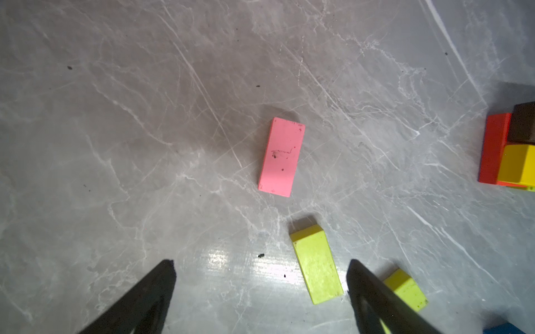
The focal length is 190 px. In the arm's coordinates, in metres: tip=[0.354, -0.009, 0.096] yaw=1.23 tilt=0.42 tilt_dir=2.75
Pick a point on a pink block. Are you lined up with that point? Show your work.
Pink block: pixel (287, 132)
Going straight down, the gripper lands at: (256, 217)
Gap right in the picture ≈ 0.025 m
Gap up in the picture ≈ 0.073 m
Picture right, in the arm's axes = (cos(yaw), sin(yaw)) = (cos(1.23), sin(1.23)) = (0.334, 0.942)
Picture up, in the arm's axes = (-sin(yaw), cos(yaw)) = (-0.942, 0.334)
Move = gap right · picture right + gap up · picture up = 0.025 · (0.334, 0.942) + 0.073 · (-0.942, 0.334) = (-0.060, 0.048) m
New position = tip + move = (0.354, -0.009) + (-0.060, 0.048) = (0.294, 0.039) m
Distance to move = √((-0.060)² + 0.048²) = 0.077 m
Lined up (within 0.02 m)? 0.077 ≥ 0.02, so no
